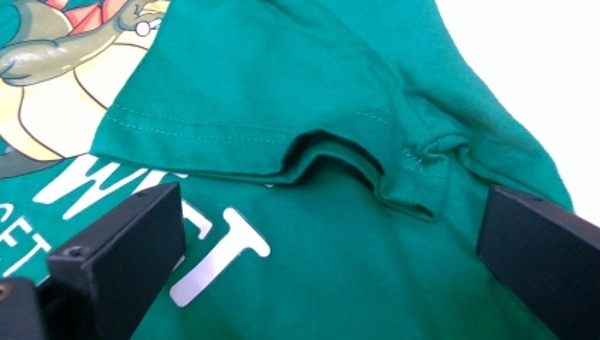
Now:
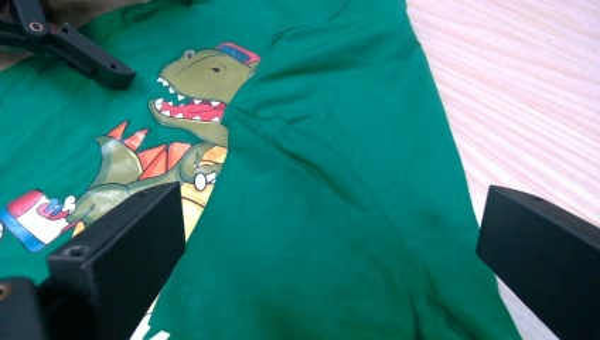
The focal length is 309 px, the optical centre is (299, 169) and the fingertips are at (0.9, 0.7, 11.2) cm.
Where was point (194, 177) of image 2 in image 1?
[135, 26]
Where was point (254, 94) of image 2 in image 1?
out of view
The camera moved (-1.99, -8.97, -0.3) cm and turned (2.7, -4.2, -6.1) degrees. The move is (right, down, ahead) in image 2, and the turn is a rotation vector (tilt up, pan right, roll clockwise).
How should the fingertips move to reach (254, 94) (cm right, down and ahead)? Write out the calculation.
Match in image 1: out of view, so can't triangulate
Depth ≈ 19.3 cm
Right of the camera = (x - centre x) * depth / focal length = (254 - 299) * 19.3 / 309 = -2.8 cm
Down from the camera = (y - centre y) * depth / focal length = (94 - 169) * 19.3 / 309 = -4.7 cm
From the fingertips = (right, down, depth) - fingertips = (-2.8, -4.7, 19.3) - (0.9, 0.7, 11.2) = (-3.7, -5.4, 8.1) cm
Between the fingers? no
